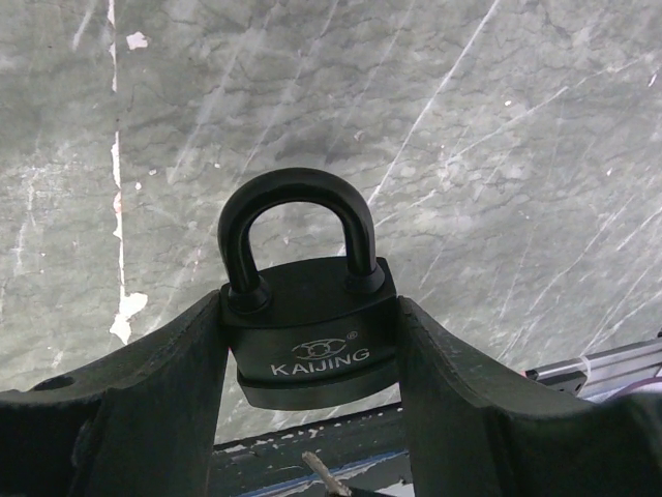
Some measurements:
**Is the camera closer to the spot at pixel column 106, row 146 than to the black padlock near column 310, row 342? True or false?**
False.

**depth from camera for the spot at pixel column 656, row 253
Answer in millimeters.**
That's 438 millimeters.

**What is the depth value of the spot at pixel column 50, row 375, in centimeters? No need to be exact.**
Maybe 23 centimeters.

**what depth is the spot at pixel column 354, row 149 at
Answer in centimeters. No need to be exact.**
Looks like 24 centimeters.

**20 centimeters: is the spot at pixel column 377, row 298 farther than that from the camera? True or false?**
False.

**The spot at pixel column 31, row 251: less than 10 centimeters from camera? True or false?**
False.

